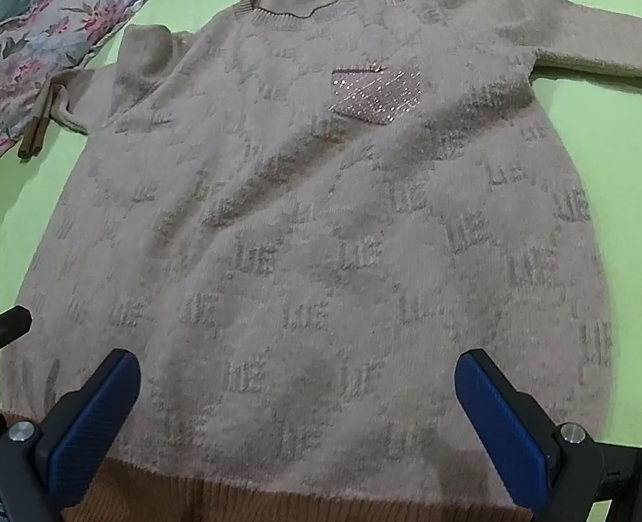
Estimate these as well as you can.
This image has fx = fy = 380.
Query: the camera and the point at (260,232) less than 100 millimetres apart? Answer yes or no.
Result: no
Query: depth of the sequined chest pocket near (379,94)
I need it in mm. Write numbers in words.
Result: two hundred seventy-five millimetres
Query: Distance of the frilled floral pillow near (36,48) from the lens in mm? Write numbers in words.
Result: four hundred fifty-five millimetres
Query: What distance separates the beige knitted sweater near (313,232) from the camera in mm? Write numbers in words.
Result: two hundred thirty-one millimetres
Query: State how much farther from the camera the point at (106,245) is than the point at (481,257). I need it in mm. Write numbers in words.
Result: ninety-three millimetres
